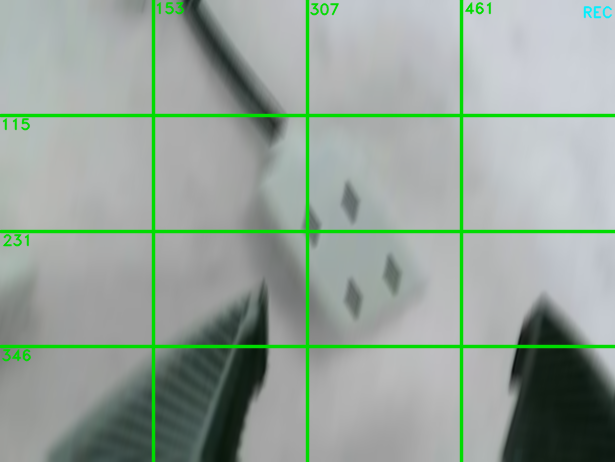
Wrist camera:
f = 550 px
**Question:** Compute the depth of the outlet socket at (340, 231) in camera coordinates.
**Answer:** 148 mm

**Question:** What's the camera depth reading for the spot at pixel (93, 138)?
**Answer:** 139 mm

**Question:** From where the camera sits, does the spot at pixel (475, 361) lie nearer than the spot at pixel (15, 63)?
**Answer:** no

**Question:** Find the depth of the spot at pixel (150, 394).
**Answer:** 96 mm

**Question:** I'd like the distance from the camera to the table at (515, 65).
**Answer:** 146 mm

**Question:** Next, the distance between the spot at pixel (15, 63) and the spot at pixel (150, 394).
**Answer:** 92 mm

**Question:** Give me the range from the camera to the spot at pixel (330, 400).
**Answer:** 157 mm

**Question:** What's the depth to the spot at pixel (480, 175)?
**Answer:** 149 mm

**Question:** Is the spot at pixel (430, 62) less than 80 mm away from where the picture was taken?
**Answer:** no

